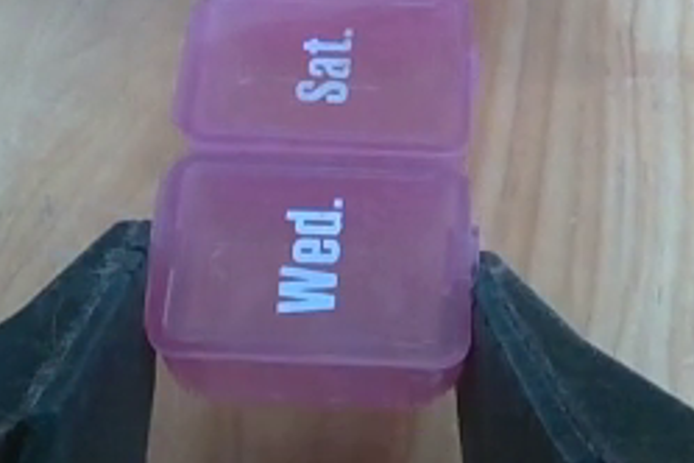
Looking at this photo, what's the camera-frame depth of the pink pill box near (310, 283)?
12.8 centimetres

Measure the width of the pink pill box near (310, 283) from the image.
3.8 centimetres

